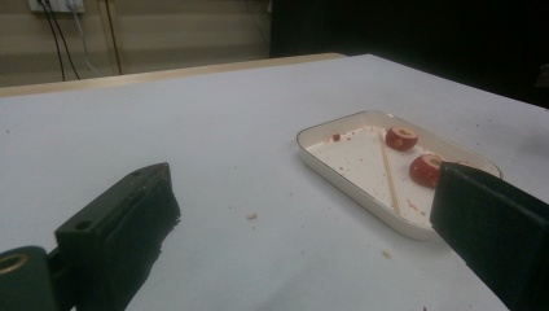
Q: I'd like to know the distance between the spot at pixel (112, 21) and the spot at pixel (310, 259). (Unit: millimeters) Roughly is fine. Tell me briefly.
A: From the spot at pixel (112, 21) to the spot at pixel (310, 259) it is 1422 millimeters.
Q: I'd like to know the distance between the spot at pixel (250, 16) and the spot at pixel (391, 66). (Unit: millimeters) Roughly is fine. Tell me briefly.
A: From the spot at pixel (250, 16) to the spot at pixel (391, 66) it is 1274 millimeters.
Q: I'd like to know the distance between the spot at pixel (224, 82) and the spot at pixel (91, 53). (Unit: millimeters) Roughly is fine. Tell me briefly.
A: From the spot at pixel (224, 82) to the spot at pixel (91, 53) it is 1134 millimeters.
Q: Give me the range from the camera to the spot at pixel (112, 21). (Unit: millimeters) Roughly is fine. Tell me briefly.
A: Along the camera's viewing axis, the spot at pixel (112, 21) is 1210 millimeters out.
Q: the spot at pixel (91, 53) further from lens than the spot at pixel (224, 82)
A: Yes
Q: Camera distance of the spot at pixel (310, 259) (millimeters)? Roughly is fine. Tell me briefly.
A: Measured from the camera, the spot at pixel (310, 259) is 176 millimeters away.
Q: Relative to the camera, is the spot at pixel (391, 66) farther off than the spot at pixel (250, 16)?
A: No
